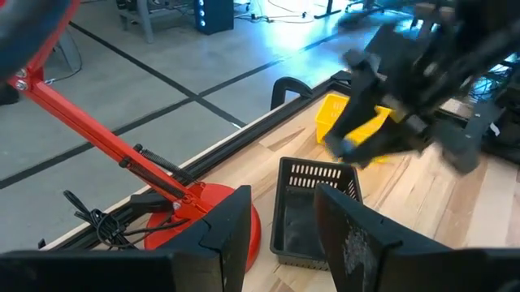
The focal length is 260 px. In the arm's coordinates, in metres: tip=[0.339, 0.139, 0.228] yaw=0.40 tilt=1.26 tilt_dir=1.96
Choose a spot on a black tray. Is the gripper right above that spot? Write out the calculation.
Black tray: at (291, 207)
Where the gripper would land: below the picture
Error right in the picture ≈ 0.045 m
Error up in the picture ≈ 0.180 m
Picture right, in the arm's axes = (cos(yaw), sin(yaw)) = (cos(0.40), sin(0.40)) = (0.921, 0.389)
Picture up, in the arm's axes = (-sin(yaw), cos(yaw)) = (-0.389, 0.921)
Move = error right × picture right + error up × picture up = 0.045 × (0.921, 0.389) + 0.180 × (-0.389, 0.921) = (-0.029, 0.183) m
New position = tip + move = (0.339, 0.139) + (-0.029, 0.183) = (0.310, 0.322) m
Length of the move = √((-0.029)² + 0.183²) = 0.185 m
Lined up (within 0.02 m)? 0.185 ≥ 0.02, so no
